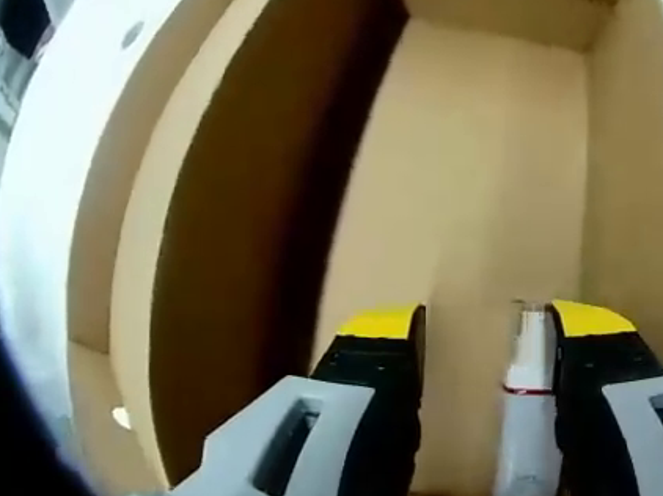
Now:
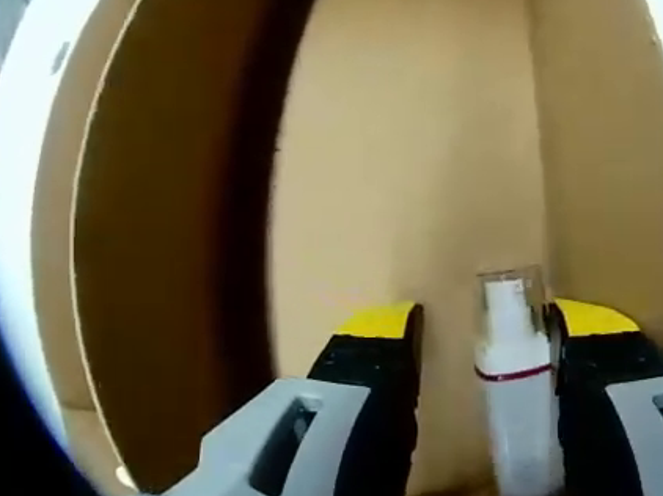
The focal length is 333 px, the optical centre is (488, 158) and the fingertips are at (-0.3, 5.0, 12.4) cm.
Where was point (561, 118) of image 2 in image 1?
[608, 172]
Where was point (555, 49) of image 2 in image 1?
[608, 112]
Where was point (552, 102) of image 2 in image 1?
[601, 161]
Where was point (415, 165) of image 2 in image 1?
[473, 198]
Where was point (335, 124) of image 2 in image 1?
[408, 152]
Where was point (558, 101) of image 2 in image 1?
[606, 161]
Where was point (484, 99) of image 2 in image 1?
[540, 149]
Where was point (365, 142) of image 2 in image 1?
[433, 172]
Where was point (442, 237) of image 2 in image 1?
[485, 264]
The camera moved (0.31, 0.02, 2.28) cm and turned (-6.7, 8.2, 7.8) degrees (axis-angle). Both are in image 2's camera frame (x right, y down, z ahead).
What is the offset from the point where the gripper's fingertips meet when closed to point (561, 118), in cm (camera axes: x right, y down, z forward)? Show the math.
Same point in image 1: (608, 172)
Lens distortion: small
With the camera's turn undone = (608, 172) rotated by (6.7, -8.2, -7.8) degrees = (555, 121)
Shift in x = 555 − 561 = -6 px, too small to triangulate
Estimated depth ≈ 13.8 cm
Right of the camera = (x − centre x) × depth ÷ focal length = (561 − 488) × 13.8 ÷ 333 = 3.0 cm
Down from the camera = (y − centre y) × depth ÷ focal length = (118 − 158) × 13.8 ÷ 333 = -1.7 cm
Offset = (right, down, depth) − fingertips = (3.0, -1.7, 13.8) − (-0.3, 5.0, 12.4) = (3.3, -6.7, 1.4) cm
Between the fingers? no
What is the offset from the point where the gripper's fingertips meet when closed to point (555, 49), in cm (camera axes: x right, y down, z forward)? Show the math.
Same point in image 1: (608, 112)
Lens distortion: too large to triangulate
Estimated depth ≈ 14.4 cm
Right of the camera ≈ 3.1 cm
Down from the camera ≈ -5.0 cm
Offset = (right, down, depth) − fingertips = (3.1, -5.0, 14.4) − (-0.3, 5.0, 12.4) = (3.4, -10.0, 2.0) cm
Between the fingers? no
